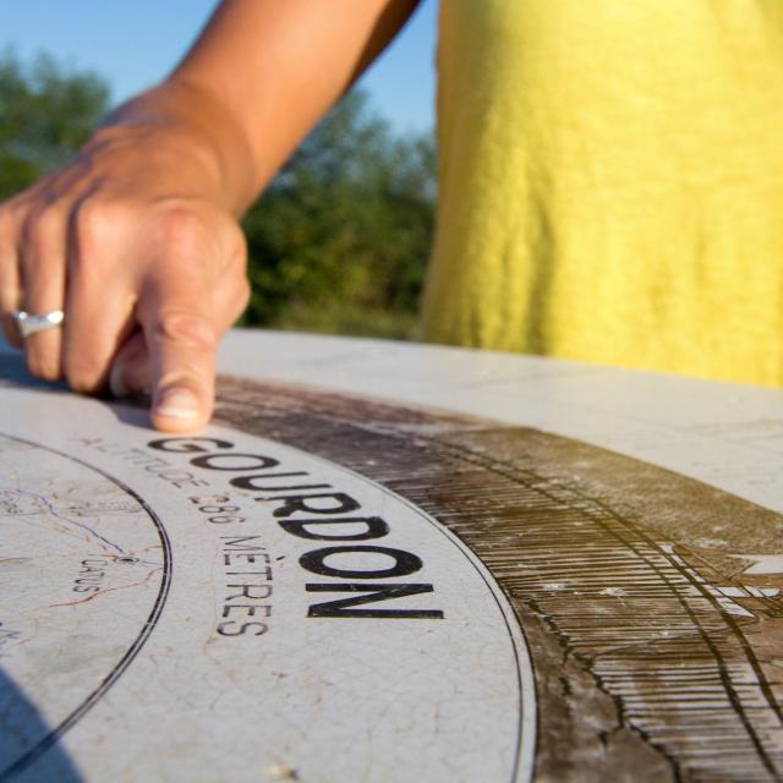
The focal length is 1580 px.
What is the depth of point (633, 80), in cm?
73.0
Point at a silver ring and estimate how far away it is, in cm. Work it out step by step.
Location: (37, 321)
Edge pixels: (16, 323), (64, 318)
Span in pixels = √((64 − 16)² + (323 − 318)²) = 48 px
Actual span ≈ 1.8 cm
Depth = focal length × actual span / span in pixels = 1580 × 1.8 / 48 = 59.2 cm
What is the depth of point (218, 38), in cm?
71.9
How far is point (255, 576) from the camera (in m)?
0.39
